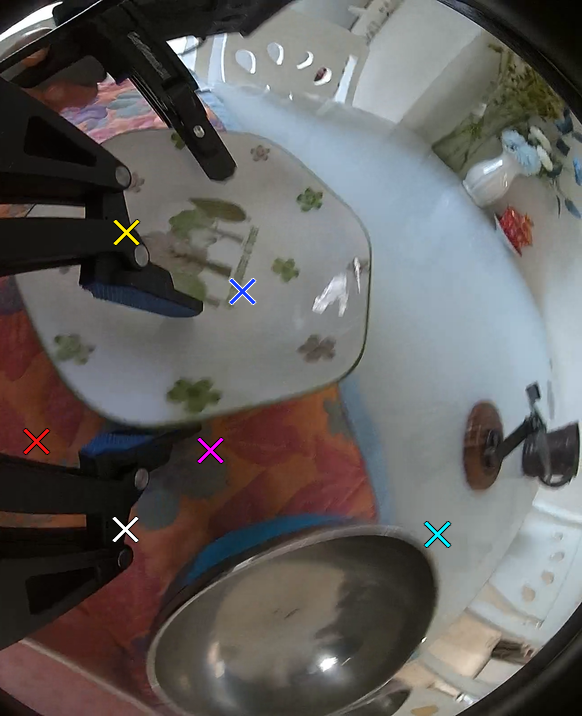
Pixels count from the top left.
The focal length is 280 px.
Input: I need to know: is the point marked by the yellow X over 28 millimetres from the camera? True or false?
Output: True.
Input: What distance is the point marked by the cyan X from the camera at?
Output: 154 millimetres.
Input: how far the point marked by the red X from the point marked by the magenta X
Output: 87 millimetres.
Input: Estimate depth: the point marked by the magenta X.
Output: 119 millimetres.
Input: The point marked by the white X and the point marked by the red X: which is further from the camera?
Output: The point marked by the red X.
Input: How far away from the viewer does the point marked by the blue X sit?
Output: 140 millimetres.
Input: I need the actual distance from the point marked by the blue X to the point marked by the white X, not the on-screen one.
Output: 119 millimetres.
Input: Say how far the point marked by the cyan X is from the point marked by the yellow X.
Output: 263 millimetres.
